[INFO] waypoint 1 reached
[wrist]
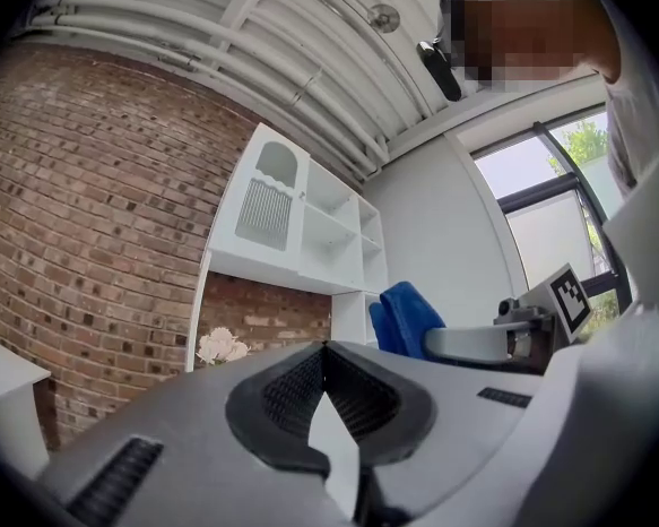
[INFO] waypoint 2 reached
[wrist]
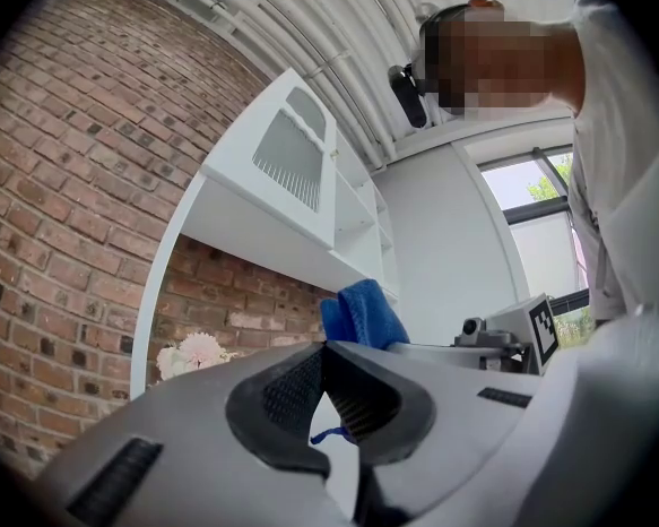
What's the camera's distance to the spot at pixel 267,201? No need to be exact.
25 cm
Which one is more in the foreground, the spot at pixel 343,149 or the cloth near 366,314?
the cloth near 366,314
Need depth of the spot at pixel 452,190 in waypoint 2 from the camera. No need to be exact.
120 cm
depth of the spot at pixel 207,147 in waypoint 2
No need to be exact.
44 cm
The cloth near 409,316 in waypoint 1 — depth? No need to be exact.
15 cm
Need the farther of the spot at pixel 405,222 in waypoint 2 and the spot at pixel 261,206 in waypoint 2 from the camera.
the spot at pixel 405,222 in waypoint 2
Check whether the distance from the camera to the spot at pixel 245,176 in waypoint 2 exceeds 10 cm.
yes
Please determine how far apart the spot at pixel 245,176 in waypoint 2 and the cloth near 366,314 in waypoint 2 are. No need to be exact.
25 cm
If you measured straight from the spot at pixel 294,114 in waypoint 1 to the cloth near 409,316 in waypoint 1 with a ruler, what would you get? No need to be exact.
158 cm
